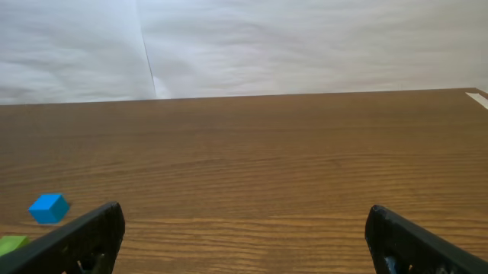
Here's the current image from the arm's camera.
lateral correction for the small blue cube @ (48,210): left
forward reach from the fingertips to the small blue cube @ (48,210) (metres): 0.151
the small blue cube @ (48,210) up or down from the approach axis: down
